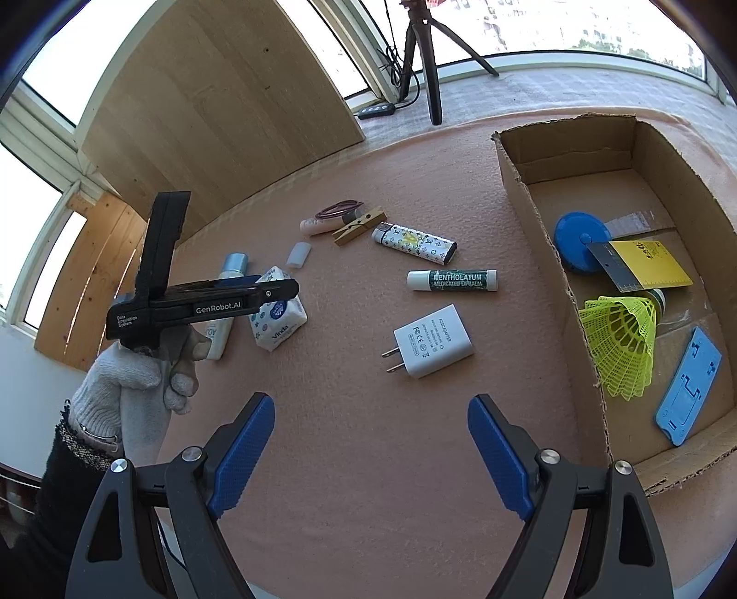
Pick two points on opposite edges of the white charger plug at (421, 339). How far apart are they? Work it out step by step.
True size ≈ 3.7 cm
Opposite edges: (413, 321), (436, 371)
Size in the image = √((436 − 413)² + (371 − 321)²) = 55 px
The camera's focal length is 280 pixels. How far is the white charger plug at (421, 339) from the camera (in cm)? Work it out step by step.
Depth = focal length × true size ÷ size in the image = 280 × 3.7 ÷ 55 = 18.8 cm
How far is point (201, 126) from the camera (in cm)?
33.2
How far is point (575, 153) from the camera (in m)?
0.17
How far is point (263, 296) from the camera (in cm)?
21.6
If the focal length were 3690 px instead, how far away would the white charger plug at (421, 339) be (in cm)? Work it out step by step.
Depth = focal length × true size ÷ size in the image = 3690 × 3.7 ÷ 55 = 248.2 cm
